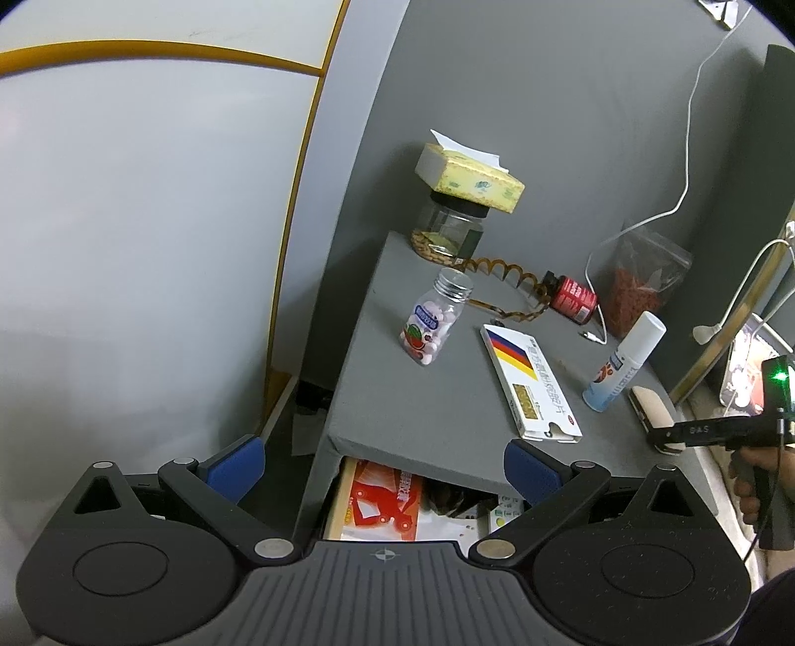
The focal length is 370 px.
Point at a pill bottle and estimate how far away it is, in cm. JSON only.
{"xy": [435, 312], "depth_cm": 34.5}
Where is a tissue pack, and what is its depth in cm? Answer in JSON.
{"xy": [453, 173], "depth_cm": 46.6}
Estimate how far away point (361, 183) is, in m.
0.610
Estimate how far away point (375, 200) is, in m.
0.627
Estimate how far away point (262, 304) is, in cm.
50.2
